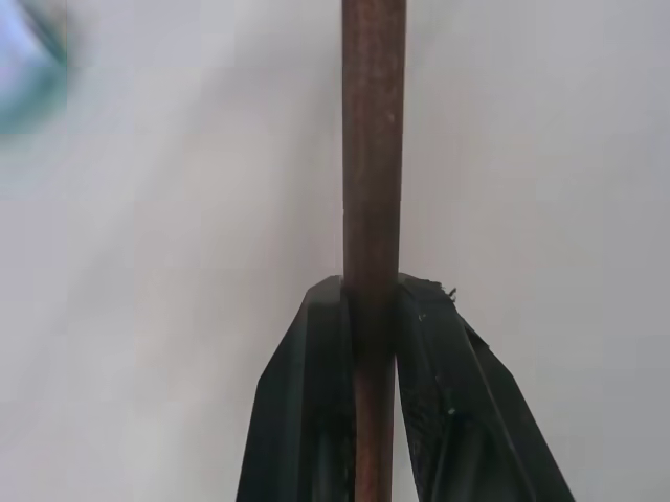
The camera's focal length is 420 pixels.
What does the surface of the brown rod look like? It is brown with faint, uneven streaks and small specks, a bit like wood.
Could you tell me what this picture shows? Two black gripper fingers are closed around a brown rod in front of a blurry pale background, with a blurred green and whitish shape in the upper left corner.
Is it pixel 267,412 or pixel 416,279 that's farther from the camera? pixel 416,279
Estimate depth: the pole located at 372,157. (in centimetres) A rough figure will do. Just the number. 8
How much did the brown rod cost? Can't tell from the photo.
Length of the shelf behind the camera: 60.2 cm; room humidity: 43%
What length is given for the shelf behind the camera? The shelf's length is given as 60.2 cm.
